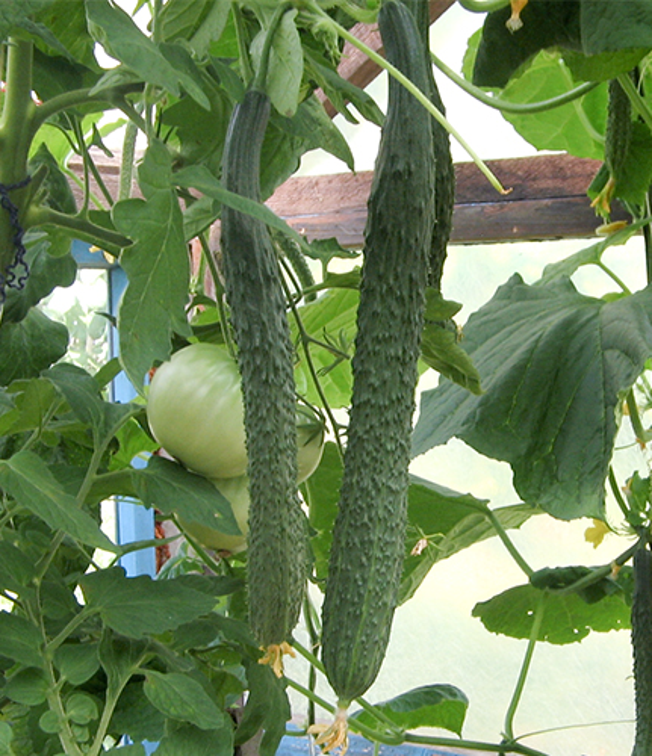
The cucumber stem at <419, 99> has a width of 0.5 cm.
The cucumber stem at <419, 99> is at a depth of 83.4 cm.
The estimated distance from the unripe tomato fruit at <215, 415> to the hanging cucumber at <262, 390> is 10.6 cm.
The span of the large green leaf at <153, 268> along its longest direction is 13.6 cm.
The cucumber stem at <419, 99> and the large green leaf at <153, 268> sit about 18.3 cm from each other.
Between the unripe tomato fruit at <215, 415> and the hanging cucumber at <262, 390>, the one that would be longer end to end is the hanging cucumber.
